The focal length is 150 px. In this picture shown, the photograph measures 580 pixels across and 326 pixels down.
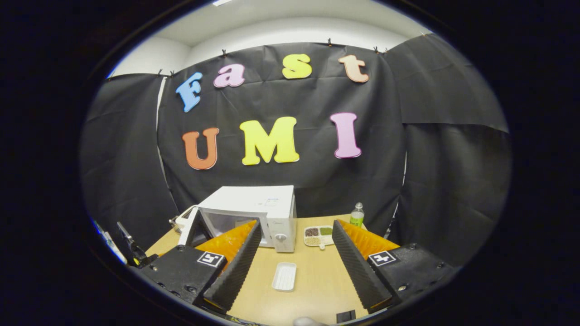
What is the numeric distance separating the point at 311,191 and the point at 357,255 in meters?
0.83

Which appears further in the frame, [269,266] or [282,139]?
[282,139]

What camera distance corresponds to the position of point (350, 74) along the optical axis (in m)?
0.72

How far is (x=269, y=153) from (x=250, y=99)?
1.375 ft

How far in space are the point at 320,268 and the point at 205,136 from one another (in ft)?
3.50

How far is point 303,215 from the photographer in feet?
3.07

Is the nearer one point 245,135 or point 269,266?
point 269,266

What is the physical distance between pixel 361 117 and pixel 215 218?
1.02m

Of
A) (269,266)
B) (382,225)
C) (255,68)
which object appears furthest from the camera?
(382,225)

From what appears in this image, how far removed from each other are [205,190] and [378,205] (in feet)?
4.20

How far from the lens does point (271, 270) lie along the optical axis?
421mm

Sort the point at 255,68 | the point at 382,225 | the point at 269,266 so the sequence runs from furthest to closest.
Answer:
the point at 382,225, the point at 255,68, the point at 269,266

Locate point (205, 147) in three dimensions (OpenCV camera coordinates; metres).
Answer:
(-0.604, -0.146, 0.862)

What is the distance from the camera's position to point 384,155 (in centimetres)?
81.1

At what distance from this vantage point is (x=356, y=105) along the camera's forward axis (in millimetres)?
761

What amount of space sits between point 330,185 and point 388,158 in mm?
451

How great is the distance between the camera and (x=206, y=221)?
525 mm

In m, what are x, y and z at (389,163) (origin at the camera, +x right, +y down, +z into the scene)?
(0.643, -0.018, 0.817)

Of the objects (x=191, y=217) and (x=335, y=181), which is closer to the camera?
(x=191, y=217)

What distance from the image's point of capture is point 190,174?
90.5 cm

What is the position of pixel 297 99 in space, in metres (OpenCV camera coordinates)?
(0.026, -0.461, 0.805)

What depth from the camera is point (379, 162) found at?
0.82 metres

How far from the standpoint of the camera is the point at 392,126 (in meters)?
0.76
